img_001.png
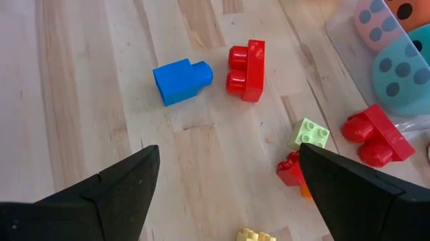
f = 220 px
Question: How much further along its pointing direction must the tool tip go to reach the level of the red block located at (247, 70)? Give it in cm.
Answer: Still 14.0cm.

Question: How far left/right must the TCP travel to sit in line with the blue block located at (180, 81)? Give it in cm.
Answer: Approximately 4.5cm to the left.

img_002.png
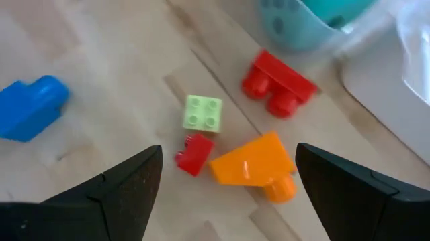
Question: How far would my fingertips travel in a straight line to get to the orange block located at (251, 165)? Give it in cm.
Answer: About 7.4cm from the orange block located at (251, 165).

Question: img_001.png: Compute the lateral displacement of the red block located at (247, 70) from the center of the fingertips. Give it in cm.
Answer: For the red block located at (247, 70): 2.4cm to the right.

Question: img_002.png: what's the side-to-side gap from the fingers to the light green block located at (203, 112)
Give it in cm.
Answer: Close to 2.1cm to the left.

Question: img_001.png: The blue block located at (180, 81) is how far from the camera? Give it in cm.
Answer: Depth: 21.7cm.

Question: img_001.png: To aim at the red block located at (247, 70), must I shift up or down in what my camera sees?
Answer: Up in the wrist-cam view.

